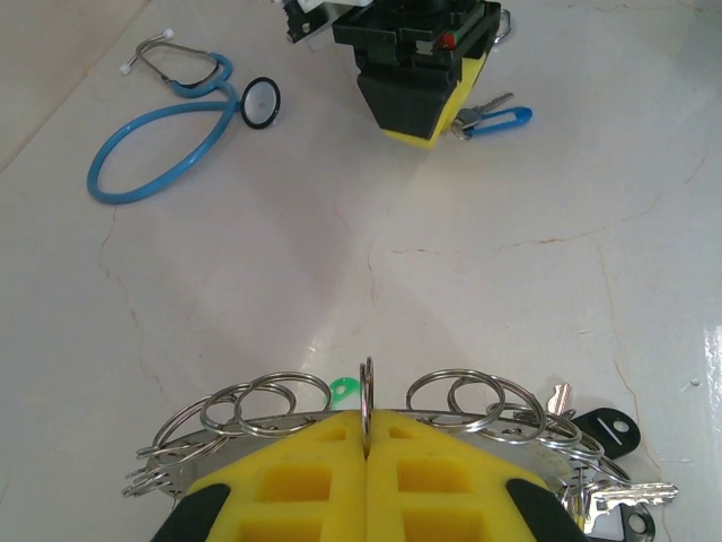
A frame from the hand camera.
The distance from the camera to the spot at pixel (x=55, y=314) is 34.6 centimeters.
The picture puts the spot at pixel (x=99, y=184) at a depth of 43.2 centimeters.
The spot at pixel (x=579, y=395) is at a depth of 20.9 centimeters.
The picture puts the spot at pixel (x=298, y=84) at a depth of 42.8 centimeters.
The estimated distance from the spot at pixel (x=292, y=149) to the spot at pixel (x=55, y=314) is 23.0 centimeters.
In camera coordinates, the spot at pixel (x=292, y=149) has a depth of 37.4 centimeters.
